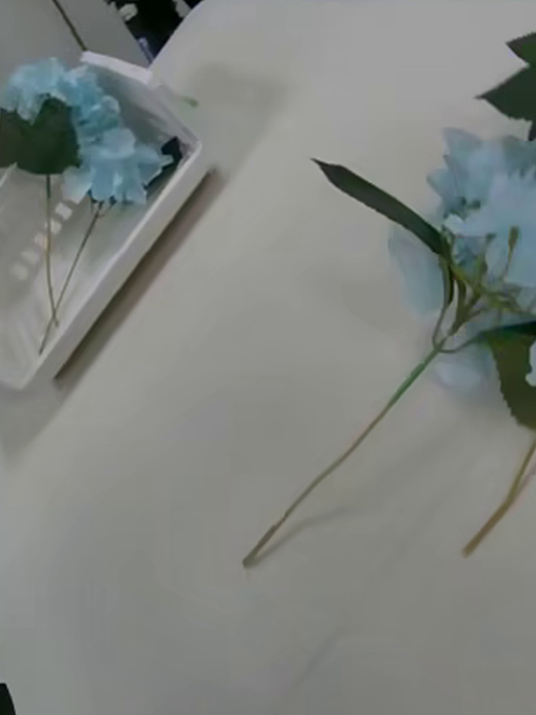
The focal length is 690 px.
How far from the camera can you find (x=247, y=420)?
0.53 meters

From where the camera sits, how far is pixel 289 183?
643mm

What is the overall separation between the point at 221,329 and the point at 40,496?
258 mm

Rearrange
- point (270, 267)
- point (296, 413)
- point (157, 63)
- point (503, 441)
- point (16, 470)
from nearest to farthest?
point (503, 441) → point (296, 413) → point (270, 267) → point (16, 470) → point (157, 63)

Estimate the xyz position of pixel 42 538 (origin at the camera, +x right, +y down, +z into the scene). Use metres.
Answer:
(-0.211, 0.170, 0.652)

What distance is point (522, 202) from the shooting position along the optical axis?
0.31 m

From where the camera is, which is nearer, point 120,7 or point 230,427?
point 230,427

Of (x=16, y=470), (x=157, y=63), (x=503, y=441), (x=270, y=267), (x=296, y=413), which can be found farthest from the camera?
(x=157, y=63)

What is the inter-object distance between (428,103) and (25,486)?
21.23 inches

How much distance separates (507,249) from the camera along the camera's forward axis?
0.32m

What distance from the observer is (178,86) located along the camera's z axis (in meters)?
0.95

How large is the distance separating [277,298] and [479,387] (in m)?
0.22

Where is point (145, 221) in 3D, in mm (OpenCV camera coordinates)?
(-126, -140, 715)

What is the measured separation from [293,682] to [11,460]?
1.594 ft

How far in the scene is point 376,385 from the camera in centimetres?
45.5

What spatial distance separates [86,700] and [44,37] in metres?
2.22

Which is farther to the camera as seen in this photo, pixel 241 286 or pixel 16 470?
pixel 16 470

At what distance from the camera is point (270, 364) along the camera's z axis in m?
0.54

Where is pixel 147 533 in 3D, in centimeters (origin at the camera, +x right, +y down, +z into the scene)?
(-9.6, 14.0, 54.7)

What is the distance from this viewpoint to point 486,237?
32.5cm

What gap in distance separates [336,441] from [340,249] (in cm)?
16.9

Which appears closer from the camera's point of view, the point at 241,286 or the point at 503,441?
the point at 503,441

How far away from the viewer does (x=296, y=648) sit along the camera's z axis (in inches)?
15.82
